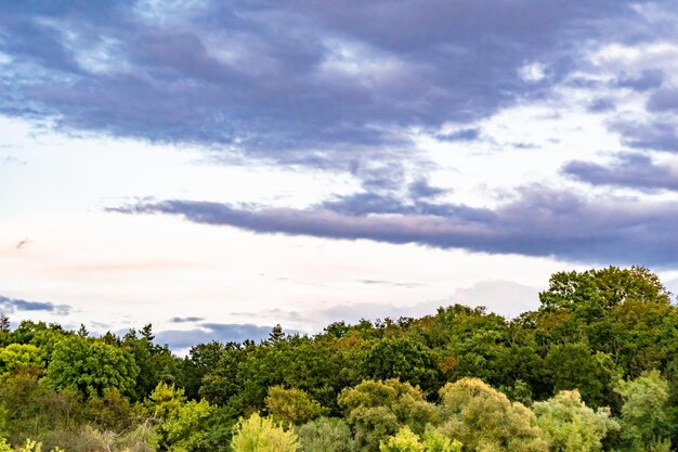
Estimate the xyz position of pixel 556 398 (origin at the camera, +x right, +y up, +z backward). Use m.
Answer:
(17.01, -13.49, -74.44)

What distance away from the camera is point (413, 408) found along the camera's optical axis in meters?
73.2

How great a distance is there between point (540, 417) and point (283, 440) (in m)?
21.4

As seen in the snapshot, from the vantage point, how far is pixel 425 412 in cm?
7325

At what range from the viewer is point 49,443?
7144cm

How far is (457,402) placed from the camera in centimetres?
7269

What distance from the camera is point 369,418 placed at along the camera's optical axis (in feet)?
239

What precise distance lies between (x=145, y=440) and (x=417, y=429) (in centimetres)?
2245

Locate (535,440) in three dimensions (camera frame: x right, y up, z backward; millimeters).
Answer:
(13354, -14568, -64562)

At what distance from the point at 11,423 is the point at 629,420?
1977 inches

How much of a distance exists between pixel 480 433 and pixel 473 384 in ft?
23.9

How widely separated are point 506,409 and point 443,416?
27.6 ft

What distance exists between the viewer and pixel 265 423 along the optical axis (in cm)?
6169

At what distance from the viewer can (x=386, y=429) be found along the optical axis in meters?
72.3

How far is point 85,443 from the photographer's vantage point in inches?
2709

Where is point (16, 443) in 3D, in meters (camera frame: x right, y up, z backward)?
(-23.90, -16.15, -70.50)

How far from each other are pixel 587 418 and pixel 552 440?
4.79m

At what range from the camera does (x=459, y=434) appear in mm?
65500
